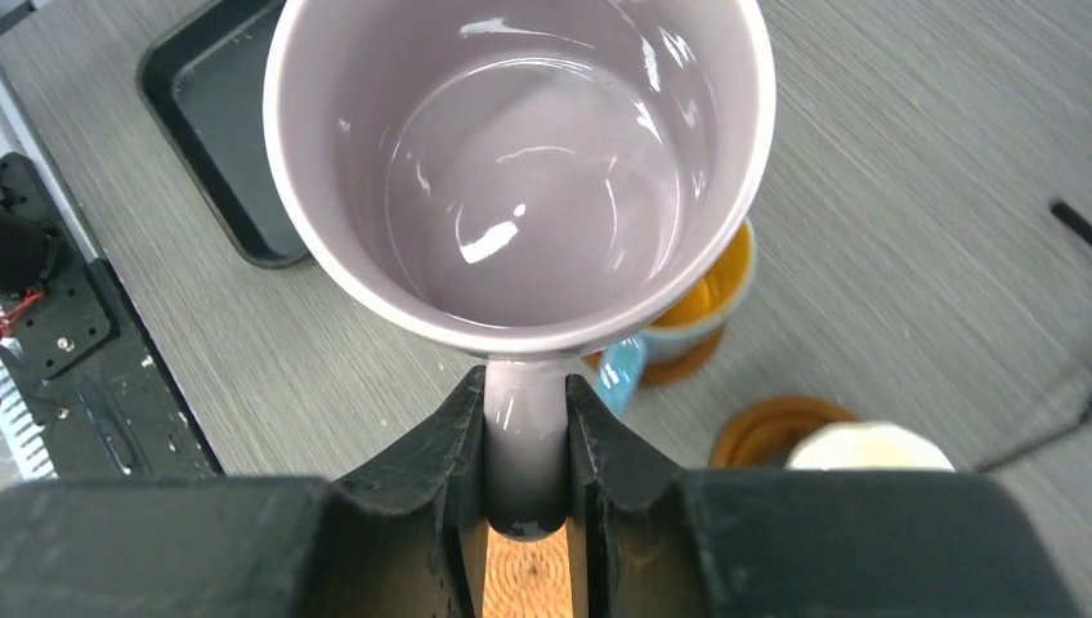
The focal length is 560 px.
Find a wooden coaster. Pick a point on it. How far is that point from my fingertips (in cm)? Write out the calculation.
Where the fingertips would meet: at (527, 383), depth ≈ 14.9 cm
Wooden coaster: at (768, 430), depth ≈ 35.4 cm
Forward = object depth - fingertip depth = 35.4 - 14.9 = 20.5 cm
Right of the fingertips ≈ 14.9 cm
Down from the fingertips ≈ 5.5 cm
Total distance = √(forward² + right² + down²) = √(20.5² + 14.9² + 5.5²) = 25.9 cm
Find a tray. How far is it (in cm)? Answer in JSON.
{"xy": [202, 67], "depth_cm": 47.4}
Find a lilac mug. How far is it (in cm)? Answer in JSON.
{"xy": [517, 142], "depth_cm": 15.2}
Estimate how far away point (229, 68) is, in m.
0.470
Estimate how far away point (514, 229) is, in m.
0.154
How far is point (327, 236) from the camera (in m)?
0.104
